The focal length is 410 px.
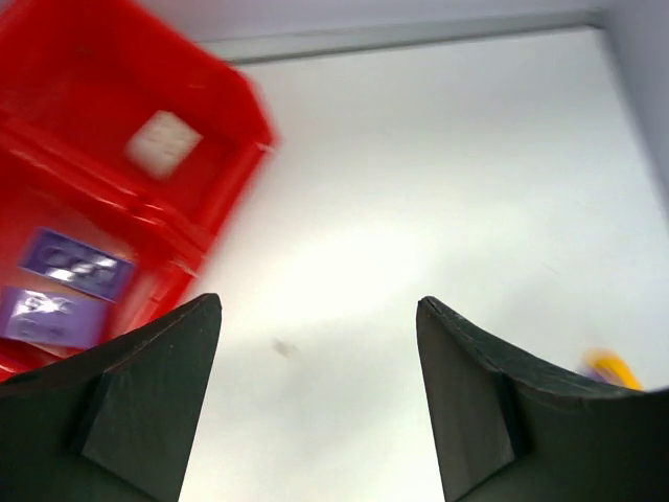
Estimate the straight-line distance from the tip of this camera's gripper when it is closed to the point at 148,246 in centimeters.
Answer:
18.4

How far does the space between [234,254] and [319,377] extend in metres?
0.130

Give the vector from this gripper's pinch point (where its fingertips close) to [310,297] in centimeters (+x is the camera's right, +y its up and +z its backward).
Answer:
(-1.2, -1.9, -21.8)

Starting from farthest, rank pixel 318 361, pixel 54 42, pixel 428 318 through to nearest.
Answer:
pixel 318 361, pixel 54 42, pixel 428 318

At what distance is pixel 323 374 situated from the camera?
36.1 cm

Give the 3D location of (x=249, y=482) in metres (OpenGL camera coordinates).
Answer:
(-0.065, -0.180, -0.324)

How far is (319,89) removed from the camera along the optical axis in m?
0.403

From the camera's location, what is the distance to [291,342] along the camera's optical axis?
0.354 m

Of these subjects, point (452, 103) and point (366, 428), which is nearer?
point (366, 428)

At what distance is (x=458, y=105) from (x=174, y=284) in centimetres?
37.3

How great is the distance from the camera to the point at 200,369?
0.128 metres

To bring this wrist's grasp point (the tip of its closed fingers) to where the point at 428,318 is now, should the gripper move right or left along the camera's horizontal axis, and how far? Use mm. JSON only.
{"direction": "right", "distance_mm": 37}

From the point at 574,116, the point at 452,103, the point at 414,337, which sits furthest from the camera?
the point at 574,116

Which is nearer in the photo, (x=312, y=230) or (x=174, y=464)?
(x=174, y=464)

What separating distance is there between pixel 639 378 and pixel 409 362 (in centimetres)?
34.7

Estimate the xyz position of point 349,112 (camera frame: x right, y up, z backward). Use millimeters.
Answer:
(20, 147, -412)

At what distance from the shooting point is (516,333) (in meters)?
0.452

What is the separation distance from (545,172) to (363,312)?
0.313 m

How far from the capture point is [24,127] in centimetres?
23.1

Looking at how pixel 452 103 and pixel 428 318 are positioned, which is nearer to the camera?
pixel 428 318

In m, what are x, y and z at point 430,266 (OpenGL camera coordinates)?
(0.103, -0.009, -0.421)

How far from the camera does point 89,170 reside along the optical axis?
242mm

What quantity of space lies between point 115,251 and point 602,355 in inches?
21.53

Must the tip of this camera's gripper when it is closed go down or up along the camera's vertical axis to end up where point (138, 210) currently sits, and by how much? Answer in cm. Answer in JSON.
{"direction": "up", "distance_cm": 4.6}

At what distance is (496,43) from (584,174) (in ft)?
0.680

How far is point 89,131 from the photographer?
0.312 metres

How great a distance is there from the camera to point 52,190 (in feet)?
0.857
